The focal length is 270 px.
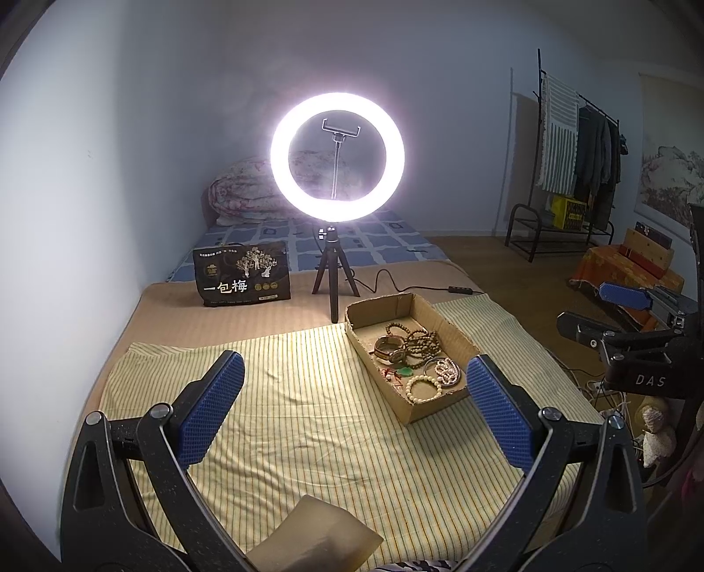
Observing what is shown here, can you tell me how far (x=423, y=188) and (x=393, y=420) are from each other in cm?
181.0

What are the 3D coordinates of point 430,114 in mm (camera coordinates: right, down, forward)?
(544, -1156, 1613)

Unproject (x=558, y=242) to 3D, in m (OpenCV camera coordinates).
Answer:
(2.065, -0.356, 2.137)

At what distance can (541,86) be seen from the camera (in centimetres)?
124.7

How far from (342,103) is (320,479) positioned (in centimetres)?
59.6

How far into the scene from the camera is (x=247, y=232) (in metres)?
1.145

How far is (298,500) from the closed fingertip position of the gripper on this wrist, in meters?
0.281

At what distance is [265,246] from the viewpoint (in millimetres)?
602

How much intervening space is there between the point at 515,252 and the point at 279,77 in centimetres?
210.3

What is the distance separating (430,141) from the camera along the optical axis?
1714 mm

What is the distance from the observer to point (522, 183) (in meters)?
1.989

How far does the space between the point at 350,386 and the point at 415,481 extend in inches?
7.69

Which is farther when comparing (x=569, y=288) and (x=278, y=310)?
(x=569, y=288)

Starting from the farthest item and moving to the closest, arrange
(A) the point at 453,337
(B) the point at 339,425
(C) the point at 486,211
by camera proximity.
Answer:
(C) the point at 486,211 > (A) the point at 453,337 > (B) the point at 339,425

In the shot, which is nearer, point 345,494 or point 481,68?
point 345,494

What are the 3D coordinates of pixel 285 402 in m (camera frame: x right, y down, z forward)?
(-0.108, 0.198, 0.392)

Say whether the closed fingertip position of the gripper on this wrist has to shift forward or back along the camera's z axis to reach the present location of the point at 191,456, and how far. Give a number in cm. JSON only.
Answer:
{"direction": "back", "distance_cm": 7.0}

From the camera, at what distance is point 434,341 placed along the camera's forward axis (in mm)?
504

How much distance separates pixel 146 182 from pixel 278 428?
780 mm

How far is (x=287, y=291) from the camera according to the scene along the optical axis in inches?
25.64

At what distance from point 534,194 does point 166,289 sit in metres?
2.582

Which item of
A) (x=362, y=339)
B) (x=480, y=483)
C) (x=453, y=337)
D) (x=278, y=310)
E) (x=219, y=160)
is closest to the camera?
(x=480, y=483)

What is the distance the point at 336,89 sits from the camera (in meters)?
1.423

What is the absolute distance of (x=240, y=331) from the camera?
0.545 m

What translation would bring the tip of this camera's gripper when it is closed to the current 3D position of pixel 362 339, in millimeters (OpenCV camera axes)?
(18, 86, 398)

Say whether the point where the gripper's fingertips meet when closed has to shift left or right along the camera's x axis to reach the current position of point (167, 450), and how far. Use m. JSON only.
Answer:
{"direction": "left", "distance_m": 0.049}

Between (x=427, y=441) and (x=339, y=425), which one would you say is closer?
(x=427, y=441)
